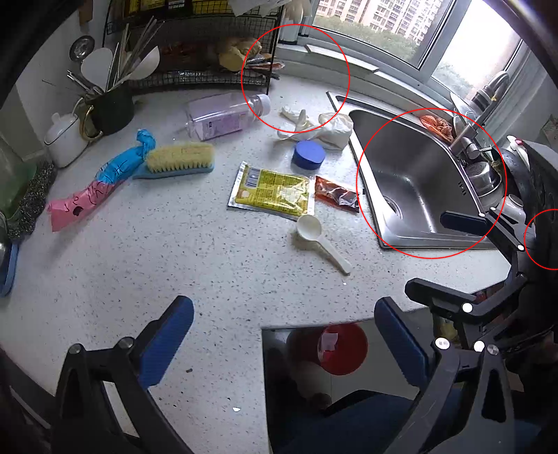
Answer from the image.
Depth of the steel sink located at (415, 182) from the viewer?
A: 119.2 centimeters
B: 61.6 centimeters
B
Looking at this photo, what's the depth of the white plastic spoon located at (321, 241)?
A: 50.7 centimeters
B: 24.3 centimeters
B
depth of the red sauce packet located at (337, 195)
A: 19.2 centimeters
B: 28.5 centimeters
B
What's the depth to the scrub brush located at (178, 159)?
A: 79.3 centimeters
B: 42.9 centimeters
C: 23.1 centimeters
C
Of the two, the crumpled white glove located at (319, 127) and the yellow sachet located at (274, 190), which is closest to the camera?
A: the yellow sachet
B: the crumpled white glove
A
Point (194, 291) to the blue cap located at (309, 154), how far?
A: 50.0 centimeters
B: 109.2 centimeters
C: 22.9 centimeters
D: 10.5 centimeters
C
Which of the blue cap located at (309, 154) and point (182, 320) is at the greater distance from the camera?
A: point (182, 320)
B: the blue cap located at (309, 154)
B
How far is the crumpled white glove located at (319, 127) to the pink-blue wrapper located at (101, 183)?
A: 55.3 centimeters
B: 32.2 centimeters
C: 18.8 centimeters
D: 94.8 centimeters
B
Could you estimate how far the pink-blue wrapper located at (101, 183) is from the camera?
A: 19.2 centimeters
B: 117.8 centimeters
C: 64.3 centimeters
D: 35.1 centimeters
A
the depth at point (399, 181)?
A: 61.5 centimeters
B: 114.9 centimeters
A
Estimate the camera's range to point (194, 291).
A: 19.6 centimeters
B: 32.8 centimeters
A
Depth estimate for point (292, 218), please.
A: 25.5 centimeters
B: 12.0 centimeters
A
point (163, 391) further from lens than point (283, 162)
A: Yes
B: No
B
